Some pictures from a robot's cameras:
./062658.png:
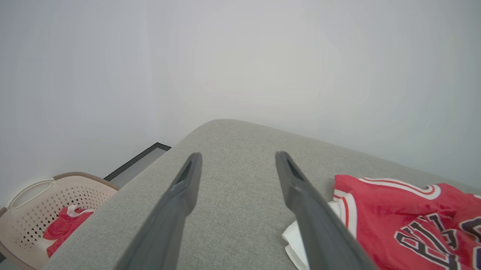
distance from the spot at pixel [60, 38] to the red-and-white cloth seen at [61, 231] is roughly 53.0 cm
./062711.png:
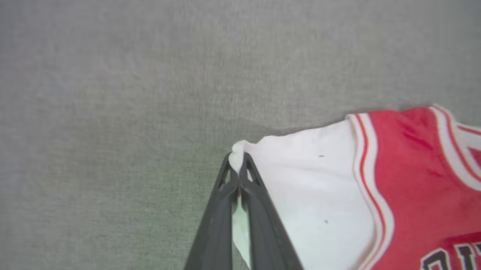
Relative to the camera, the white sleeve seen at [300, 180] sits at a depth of 13.2 cm.
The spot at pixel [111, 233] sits 14.0 cm from the camera.
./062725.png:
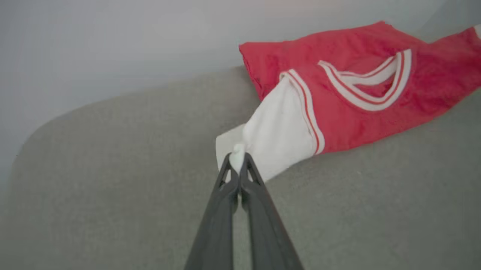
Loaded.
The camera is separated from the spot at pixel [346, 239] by 18.8 cm.
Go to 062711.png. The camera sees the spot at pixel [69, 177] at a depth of 14.0 cm.
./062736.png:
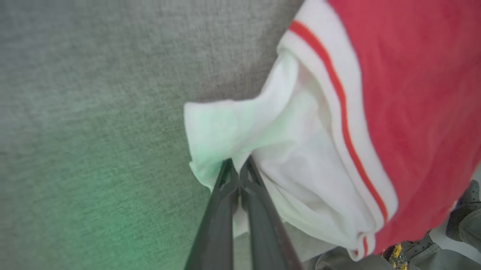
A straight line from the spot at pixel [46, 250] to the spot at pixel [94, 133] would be 6.3 cm long.
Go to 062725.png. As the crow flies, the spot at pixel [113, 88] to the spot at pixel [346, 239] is 45.6 cm.
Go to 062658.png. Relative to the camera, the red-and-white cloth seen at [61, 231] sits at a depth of 49.7 cm.
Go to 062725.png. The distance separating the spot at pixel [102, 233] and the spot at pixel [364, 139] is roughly 33.5 cm.
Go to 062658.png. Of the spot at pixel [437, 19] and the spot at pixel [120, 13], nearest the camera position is the spot at pixel [437, 19].
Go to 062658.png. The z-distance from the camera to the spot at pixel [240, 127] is 45.9 cm.
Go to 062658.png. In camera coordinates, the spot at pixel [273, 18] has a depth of 50.2 cm.
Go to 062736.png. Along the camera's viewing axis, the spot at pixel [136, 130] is 7.2 cm out.
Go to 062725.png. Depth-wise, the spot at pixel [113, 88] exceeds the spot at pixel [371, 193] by 15.9 cm.
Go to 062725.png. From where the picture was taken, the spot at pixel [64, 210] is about 21.0 cm away.
